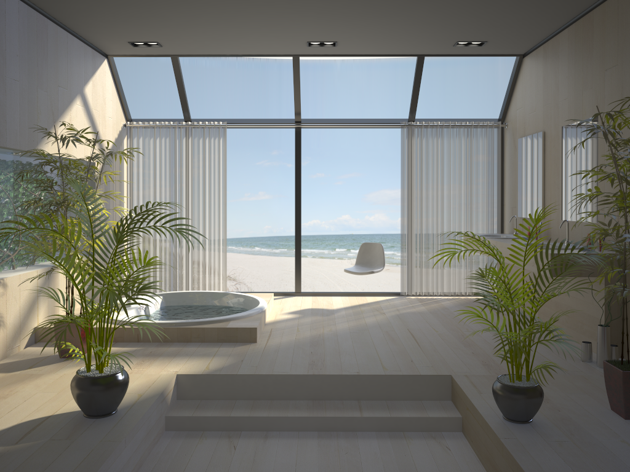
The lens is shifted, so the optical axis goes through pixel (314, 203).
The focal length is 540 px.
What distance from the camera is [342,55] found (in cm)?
594

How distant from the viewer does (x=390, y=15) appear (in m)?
4.67

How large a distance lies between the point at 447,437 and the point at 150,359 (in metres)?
2.13

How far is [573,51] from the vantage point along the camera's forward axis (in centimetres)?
479

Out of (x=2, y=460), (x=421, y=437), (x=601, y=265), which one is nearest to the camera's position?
(x=2, y=460)

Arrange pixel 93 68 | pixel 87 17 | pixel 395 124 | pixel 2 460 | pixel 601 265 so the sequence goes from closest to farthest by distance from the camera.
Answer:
1. pixel 2 460
2. pixel 601 265
3. pixel 87 17
4. pixel 93 68
5. pixel 395 124

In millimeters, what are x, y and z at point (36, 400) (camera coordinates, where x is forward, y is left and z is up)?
(3163, 1617, -1145)

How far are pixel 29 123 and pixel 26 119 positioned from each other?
0.06 meters

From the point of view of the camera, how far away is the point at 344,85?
16.9 meters

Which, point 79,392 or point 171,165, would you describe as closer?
point 79,392

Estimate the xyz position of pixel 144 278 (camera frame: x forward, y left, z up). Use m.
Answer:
(3.01, 0.94, -0.42)

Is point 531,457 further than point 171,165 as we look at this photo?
No

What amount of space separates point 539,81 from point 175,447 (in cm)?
470

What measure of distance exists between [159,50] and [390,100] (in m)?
11.8

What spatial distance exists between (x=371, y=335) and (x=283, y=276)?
12.3 meters

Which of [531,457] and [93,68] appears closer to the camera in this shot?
[531,457]

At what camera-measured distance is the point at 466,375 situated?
11.8ft

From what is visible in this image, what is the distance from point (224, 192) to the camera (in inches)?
257

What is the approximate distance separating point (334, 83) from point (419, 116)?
111 inches

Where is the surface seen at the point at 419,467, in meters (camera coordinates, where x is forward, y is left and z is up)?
(2.91, -0.56, -1.41)

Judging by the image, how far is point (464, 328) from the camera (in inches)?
195

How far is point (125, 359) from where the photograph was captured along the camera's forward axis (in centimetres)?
399

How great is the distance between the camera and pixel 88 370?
9.63 ft
